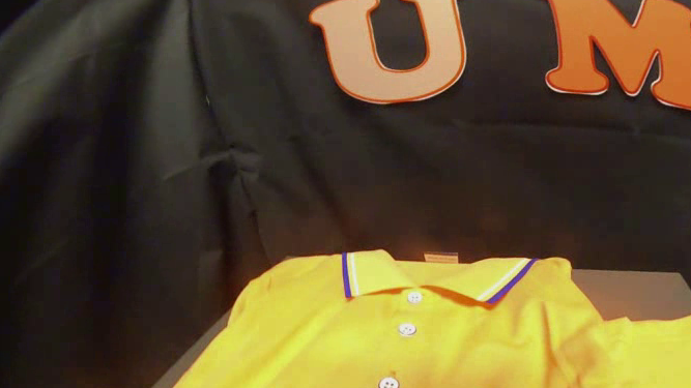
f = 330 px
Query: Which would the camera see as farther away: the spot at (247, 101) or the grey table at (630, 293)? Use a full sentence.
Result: When the spot at (247, 101) and the grey table at (630, 293) are compared by camera distance, the farther is the spot at (247, 101).
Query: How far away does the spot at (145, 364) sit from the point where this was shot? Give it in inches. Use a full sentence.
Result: The estimated depth of the spot at (145, 364) from the camera is 19.8 inches.
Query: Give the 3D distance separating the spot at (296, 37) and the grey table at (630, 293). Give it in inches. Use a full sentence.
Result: The Euclidean distance from the spot at (296, 37) to the grey table at (630, 293) measures 29.9 inches.
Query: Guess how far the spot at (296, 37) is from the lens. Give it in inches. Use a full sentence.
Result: From the viewpoint of this photo, the spot at (296, 37) is 25.6 inches away.
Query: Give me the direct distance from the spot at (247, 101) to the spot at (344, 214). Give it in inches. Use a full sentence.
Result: Between the spot at (247, 101) and the spot at (344, 214), the distance is 15.1 inches.
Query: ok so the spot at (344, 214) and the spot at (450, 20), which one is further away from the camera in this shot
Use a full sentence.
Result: From the camera's viewpoint, the farther of the spot at (344, 214) and the spot at (450, 20) is the spot at (344, 214).
